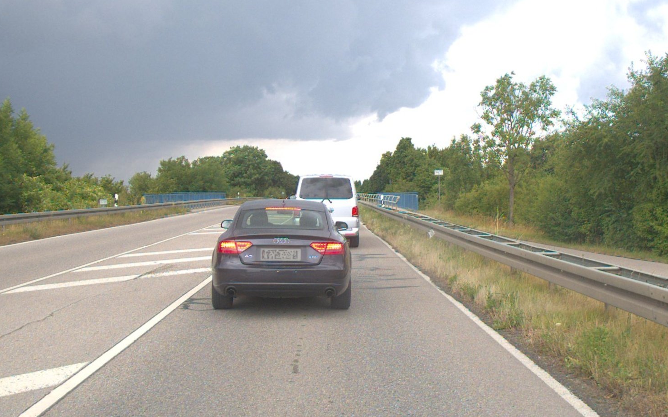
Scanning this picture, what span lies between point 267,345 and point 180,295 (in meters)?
3.59

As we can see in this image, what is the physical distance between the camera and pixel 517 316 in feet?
27.2

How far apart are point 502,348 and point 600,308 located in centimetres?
149

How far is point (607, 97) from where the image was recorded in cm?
2027

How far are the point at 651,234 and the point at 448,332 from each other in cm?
1290

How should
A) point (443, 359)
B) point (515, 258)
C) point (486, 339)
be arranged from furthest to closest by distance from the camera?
point (515, 258) → point (486, 339) → point (443, 359)

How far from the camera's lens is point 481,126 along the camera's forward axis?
3267 centimetres

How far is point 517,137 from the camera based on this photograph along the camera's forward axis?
29520mm

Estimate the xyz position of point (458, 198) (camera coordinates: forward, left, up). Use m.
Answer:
(44.14, -7.54, 0.57)

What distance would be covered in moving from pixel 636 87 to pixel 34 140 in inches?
1169

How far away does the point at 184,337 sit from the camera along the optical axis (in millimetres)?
7755

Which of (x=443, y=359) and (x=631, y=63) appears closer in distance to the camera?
(x=443, y=359)

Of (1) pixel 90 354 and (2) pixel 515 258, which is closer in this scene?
(1) pixel 90 354

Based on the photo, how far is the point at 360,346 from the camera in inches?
294

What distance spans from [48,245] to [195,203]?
34.3m

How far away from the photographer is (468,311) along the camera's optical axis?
9.65 meters

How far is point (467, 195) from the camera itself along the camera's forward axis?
40.1 meters

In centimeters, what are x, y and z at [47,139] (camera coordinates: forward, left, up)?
(3827, 1496, 346)

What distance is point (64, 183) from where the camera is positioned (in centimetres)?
4244

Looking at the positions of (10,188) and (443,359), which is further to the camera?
(10,188)

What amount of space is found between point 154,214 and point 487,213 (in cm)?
1882

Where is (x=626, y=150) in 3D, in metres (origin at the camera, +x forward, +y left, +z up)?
(18.56, -7.46, 1.41)

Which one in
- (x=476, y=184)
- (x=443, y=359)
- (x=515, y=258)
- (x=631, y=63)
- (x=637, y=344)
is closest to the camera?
(x=637, y=344)
